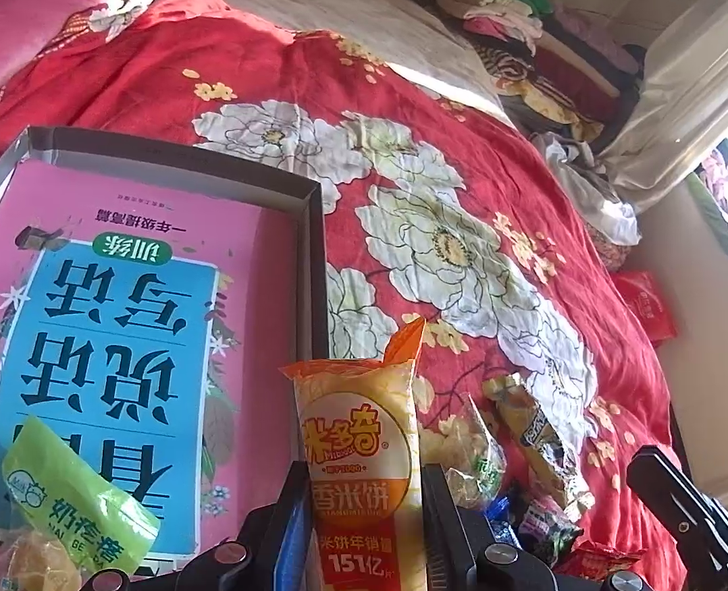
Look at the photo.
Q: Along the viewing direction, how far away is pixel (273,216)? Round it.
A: Approx. 0.29 m.
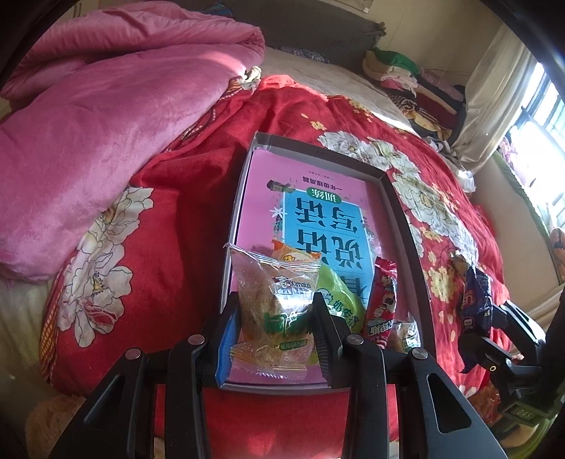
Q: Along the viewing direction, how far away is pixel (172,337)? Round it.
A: Approx. 0.16 m.
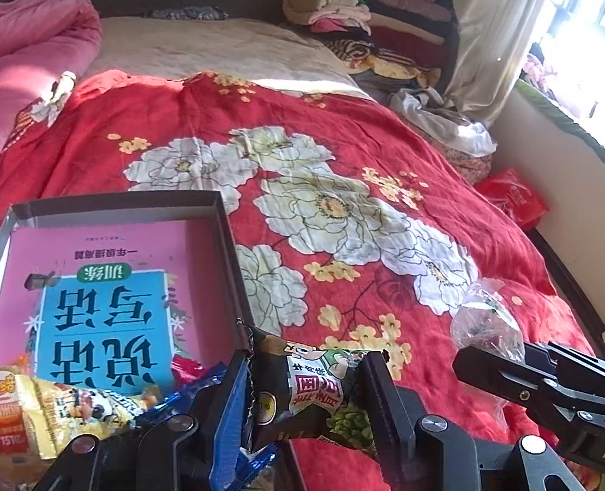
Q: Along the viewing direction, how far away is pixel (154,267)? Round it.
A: Approx. 0.27 m.
